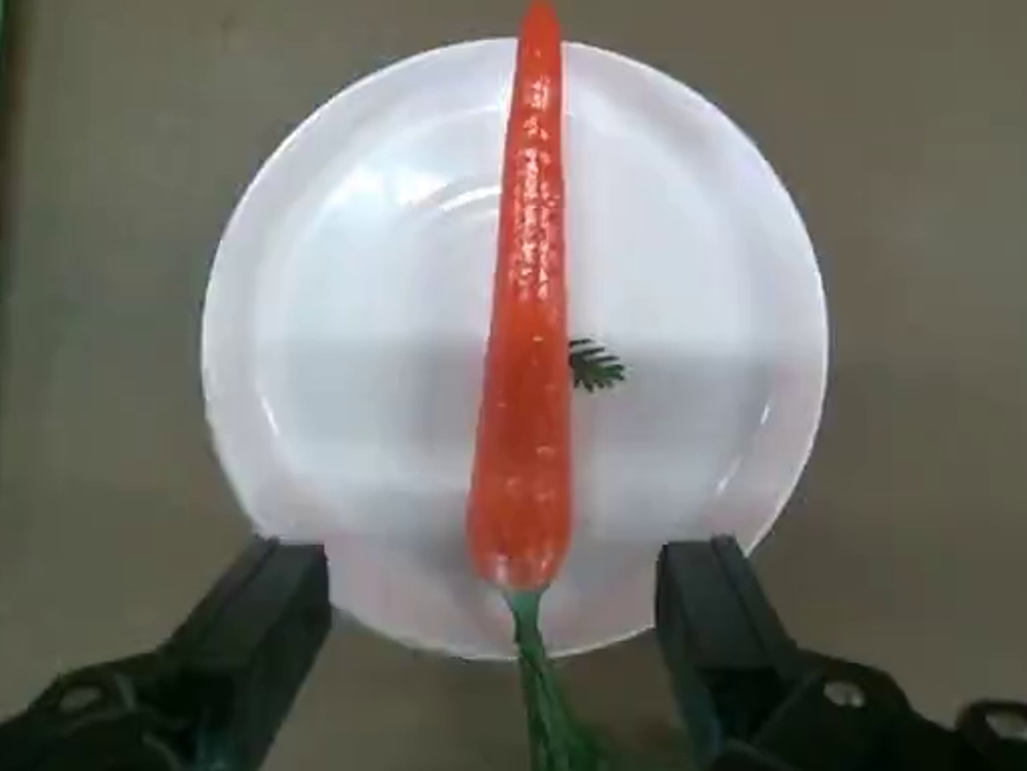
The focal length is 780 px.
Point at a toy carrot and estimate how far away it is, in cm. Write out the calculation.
Position in the image: (521, 493)
Endpoints: (519, 41), (519, 591)
Size in pixels = 591 - 41 = 550 px
Real size ~ 15.7 cm
Distance from the camera = focal length * real size / size in pixels = 780 * 15.7 / 550 = 22.3 cm
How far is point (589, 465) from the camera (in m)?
0.241
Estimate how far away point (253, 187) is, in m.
0.217
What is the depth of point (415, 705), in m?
0.246
